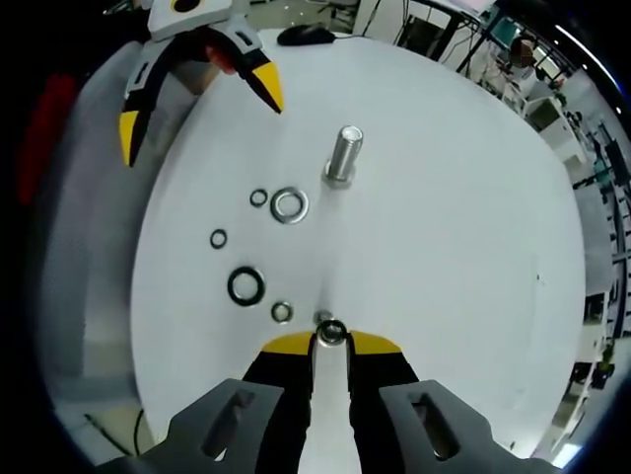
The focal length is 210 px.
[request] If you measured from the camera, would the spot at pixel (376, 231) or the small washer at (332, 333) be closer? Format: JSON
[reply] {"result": "small washer at (332, 333)"}
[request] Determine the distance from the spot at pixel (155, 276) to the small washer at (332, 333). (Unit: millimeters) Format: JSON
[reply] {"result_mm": 186}
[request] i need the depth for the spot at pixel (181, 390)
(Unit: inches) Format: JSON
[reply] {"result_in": 5.6}
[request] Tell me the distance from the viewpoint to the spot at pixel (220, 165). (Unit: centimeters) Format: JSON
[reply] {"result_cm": 19.3}
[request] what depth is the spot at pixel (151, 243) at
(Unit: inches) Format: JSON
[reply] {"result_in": 6.7}
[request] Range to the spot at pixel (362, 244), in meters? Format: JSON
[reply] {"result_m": 0.190}
